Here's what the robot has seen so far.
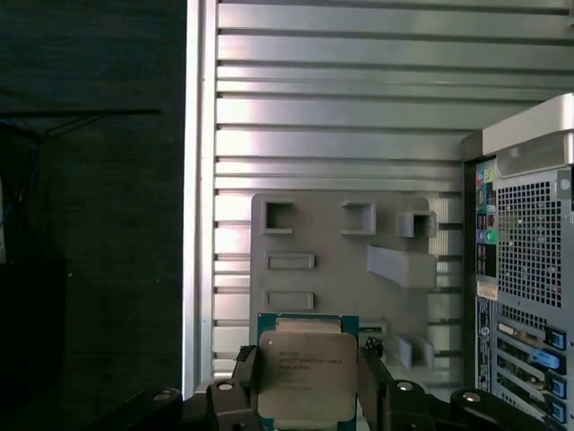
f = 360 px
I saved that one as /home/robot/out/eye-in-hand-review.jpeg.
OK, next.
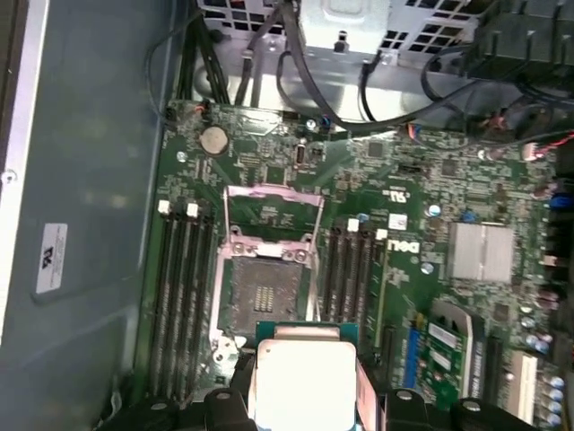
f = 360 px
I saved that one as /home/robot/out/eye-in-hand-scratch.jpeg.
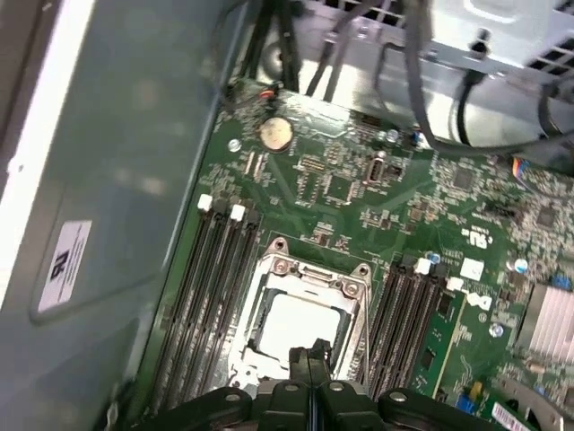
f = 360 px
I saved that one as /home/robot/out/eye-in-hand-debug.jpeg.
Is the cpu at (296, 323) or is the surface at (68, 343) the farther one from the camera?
the cpu at (296, 323)
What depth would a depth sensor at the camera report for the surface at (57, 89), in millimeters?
78mm
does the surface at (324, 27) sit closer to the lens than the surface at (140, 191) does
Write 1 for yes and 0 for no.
0
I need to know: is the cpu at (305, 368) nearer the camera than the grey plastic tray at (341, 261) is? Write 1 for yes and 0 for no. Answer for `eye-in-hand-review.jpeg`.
1
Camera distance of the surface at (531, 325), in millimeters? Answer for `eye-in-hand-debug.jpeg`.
220mm
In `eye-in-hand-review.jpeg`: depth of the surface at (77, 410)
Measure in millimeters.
1236mm
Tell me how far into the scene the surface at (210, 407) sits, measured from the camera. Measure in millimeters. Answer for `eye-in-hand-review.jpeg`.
102mm
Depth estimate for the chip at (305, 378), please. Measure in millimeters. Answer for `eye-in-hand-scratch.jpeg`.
151mm
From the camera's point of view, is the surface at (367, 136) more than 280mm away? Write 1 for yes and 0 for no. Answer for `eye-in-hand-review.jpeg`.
1
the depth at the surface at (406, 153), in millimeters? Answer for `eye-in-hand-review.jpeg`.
441mm
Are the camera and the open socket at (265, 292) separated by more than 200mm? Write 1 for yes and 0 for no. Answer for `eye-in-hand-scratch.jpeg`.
1
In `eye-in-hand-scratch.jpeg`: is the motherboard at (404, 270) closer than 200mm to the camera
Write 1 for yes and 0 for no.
0
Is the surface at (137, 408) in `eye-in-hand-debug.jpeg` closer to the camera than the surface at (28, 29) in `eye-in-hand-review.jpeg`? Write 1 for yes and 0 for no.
1
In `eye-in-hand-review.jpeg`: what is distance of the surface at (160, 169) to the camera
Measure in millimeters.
1255mm
